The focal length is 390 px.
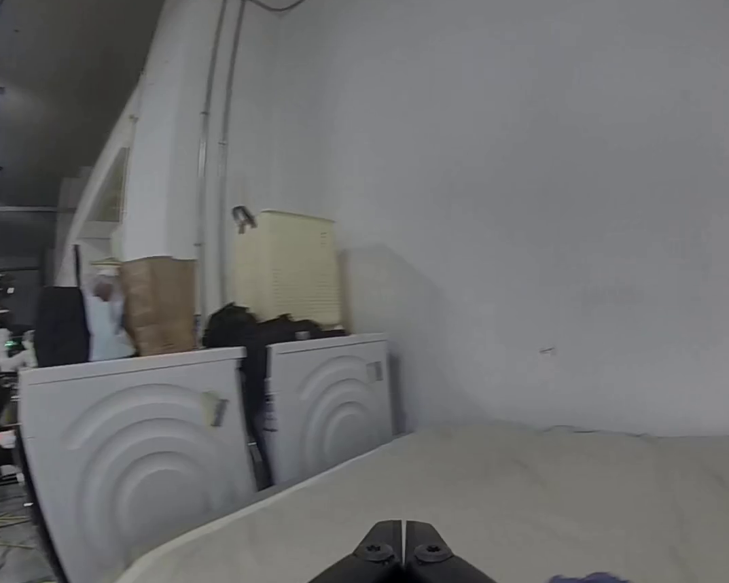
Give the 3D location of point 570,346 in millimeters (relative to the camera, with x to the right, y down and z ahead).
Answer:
(661, 162, 1119)

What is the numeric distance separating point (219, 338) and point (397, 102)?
4.098 feet

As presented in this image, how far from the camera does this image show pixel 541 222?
1.208 metres

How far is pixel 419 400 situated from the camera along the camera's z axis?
4.932 feet

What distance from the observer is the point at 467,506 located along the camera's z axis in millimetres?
620

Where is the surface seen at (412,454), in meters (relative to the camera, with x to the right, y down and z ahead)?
(0.123, 0.428, 0.948)

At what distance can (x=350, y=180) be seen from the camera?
1.798 m

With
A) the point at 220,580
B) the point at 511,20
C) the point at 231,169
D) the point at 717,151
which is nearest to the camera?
the point at 220,580

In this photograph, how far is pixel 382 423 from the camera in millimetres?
1378

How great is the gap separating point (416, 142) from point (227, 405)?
4.100 feet

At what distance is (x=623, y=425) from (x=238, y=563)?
112.8cm

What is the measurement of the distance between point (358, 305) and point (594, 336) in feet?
3.302

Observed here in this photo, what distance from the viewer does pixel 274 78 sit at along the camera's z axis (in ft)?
7.536

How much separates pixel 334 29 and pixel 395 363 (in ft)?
6.218

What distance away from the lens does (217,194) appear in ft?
6.415

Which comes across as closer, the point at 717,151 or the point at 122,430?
the point at 122,430

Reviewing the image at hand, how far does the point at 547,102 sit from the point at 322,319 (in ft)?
3.896

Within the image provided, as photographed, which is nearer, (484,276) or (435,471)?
(435,471)

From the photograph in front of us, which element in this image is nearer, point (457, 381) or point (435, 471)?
point (435, 471)

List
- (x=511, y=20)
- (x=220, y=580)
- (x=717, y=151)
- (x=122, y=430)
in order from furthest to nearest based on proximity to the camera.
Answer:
1. (x=511, y=20)
2. (x=717, y=151)
3. (x=122, y=430)
4. (x=220, y=580)

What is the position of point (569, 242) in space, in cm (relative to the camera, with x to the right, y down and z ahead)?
(65.9, -17.9, 114.1)

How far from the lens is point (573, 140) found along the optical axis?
1135 mm

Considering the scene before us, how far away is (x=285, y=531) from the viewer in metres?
0.595
